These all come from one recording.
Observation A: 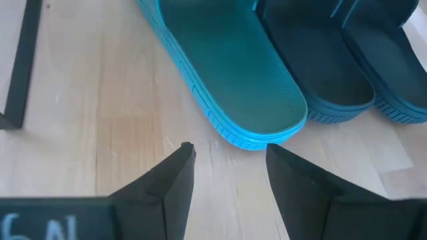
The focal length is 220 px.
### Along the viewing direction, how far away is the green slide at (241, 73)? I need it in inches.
6.9 inches.

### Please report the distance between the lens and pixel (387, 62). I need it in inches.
8.7 inches.

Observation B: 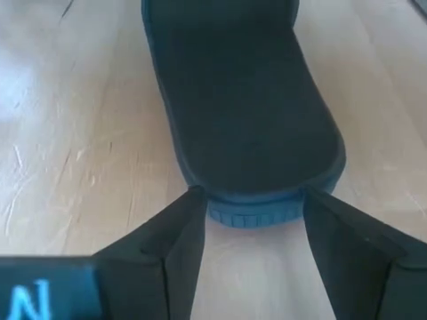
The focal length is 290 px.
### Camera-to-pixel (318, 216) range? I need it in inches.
3.5 inches.

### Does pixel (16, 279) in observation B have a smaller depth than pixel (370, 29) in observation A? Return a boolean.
True

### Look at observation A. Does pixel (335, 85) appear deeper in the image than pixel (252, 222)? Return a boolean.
True

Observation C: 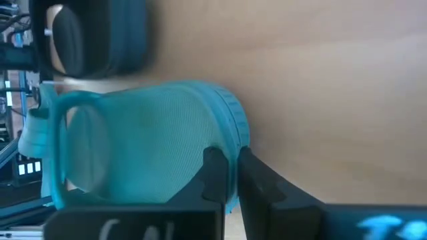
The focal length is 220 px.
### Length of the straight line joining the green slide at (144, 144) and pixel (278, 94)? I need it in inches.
4.2 inches.

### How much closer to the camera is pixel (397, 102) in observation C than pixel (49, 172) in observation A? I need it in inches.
2.7 inches.

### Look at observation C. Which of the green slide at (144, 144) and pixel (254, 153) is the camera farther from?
The green slide at (144, 144).

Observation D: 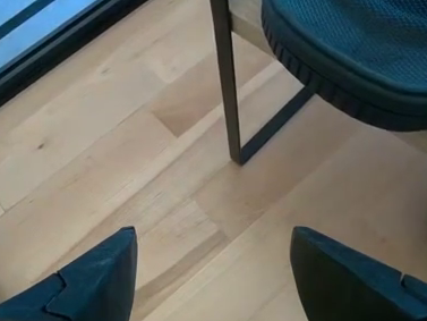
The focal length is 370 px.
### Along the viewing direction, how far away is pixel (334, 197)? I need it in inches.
10.8 inches.

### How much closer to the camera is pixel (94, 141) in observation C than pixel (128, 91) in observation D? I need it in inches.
4.7 inches.

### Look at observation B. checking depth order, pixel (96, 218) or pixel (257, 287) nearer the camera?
Pixel (257, 287).

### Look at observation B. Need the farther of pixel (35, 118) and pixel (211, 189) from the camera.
Pixel (35, 118).

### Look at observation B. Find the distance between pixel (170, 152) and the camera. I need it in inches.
6.6 inches.

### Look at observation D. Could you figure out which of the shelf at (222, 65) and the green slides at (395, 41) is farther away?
The shelf.

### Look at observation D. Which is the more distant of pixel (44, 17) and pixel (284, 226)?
Pixel (44, 17).

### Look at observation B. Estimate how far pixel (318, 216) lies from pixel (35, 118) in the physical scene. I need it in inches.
7.2 inches.

